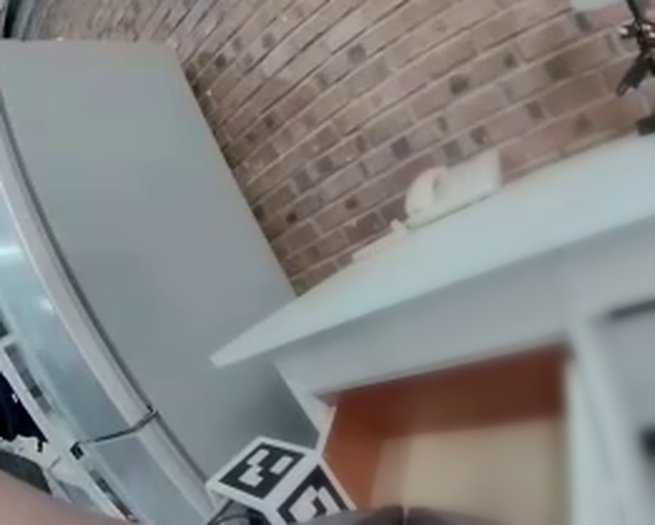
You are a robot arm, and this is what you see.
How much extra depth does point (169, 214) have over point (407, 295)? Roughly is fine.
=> I'd say 620 mm.
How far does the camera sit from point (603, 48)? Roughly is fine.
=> 558 mm, roughly.
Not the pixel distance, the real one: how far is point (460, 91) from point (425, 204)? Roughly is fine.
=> Approximately 292 mm.
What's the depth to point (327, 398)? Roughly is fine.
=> 429 mm, roughly.
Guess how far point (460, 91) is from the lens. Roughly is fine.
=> Point (460, 91) sits about 733 mm away.
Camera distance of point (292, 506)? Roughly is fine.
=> 245 mm, roughly.
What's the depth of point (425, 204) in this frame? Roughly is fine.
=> Depth: 637 mm.
